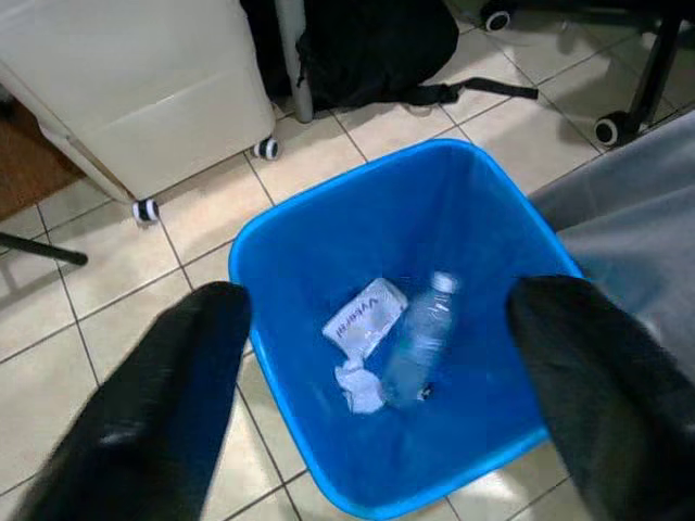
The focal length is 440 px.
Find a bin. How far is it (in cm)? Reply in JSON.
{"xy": [432, 206], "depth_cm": 49.4}
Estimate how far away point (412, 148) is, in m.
0.419
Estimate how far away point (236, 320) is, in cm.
9.0
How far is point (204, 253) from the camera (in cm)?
77.1
